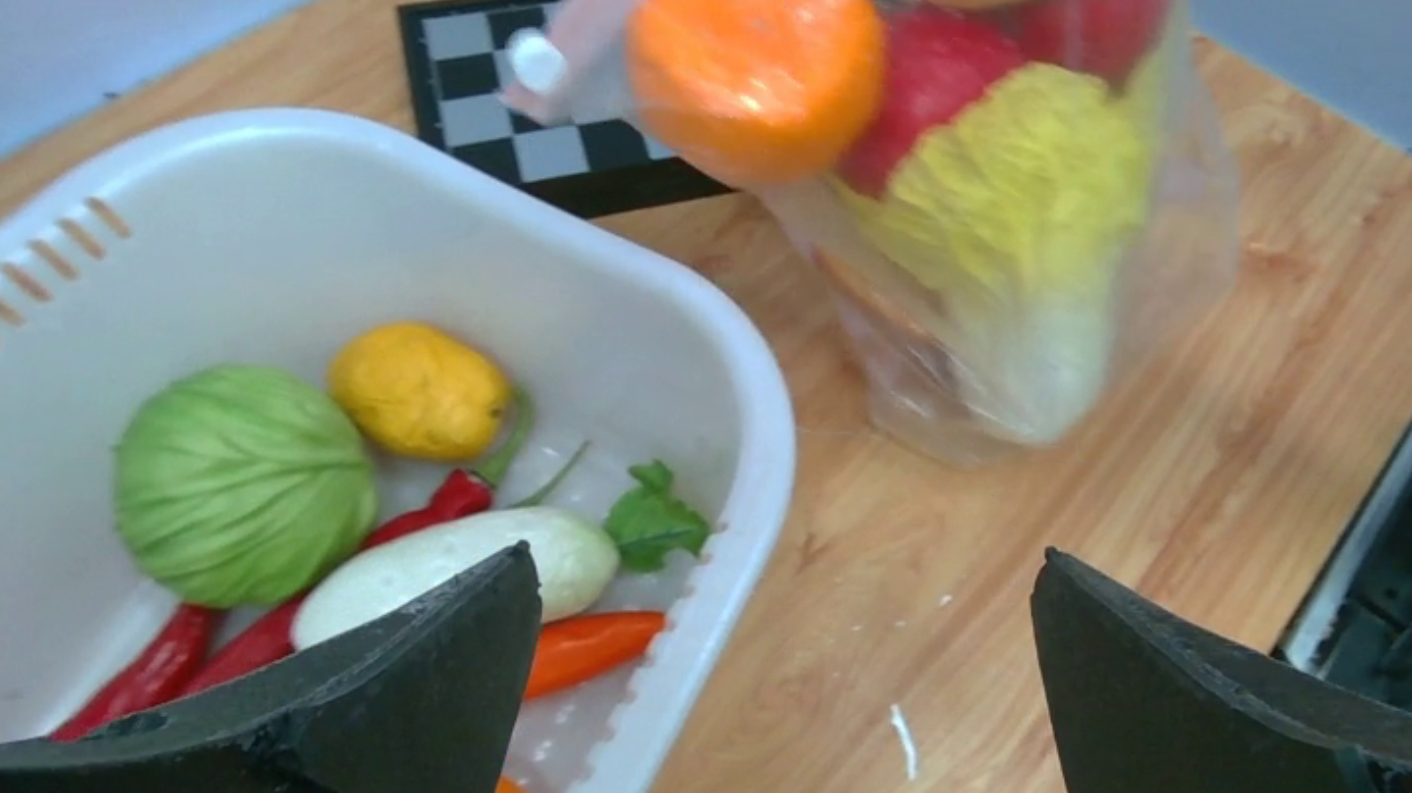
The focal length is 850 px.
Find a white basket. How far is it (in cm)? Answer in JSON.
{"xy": [262, 230], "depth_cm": 34.5}
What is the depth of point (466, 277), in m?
0.367
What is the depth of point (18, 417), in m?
0.306
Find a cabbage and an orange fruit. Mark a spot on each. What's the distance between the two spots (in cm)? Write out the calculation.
Cabbage: at (244, 472), depth ≈ 31.8 cm
Orange fruit: at (753, 59), depth ≈ 25.7 cm
Difference across the image ≈ 23.2 cm
Depth difference = 31.8 − 25.7 = 6.1 cm
Total distance = √(difference across the image² + depth difference²) = √(23.2² + 6.1²) = 24.0 cm
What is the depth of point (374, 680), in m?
0.088
